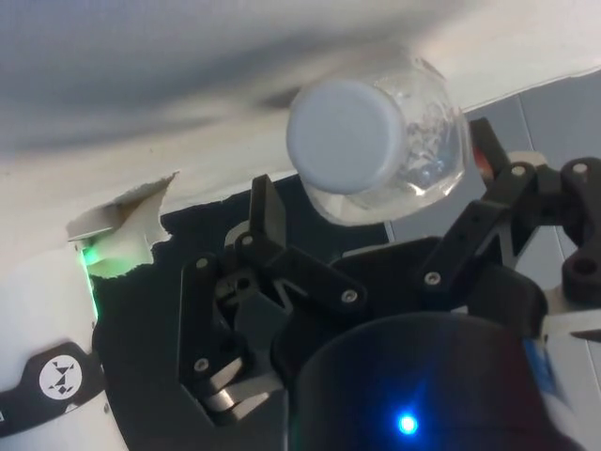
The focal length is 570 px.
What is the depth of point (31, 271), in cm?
47.8
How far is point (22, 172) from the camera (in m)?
0.23
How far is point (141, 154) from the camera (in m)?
0.27
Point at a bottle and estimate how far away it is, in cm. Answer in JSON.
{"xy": [378, 145], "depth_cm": 15.1}
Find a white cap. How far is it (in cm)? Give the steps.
Pixel: (347, 132)
Opposite edges: (286, 137), (405, 137)
Apparent size = 405 − 286 = 119 px
Real size ≈ 3.2 cm
Depth = focal length × real size ÷ apparent size = 570 × 3.2 ÷ 119 = 15.3 cm
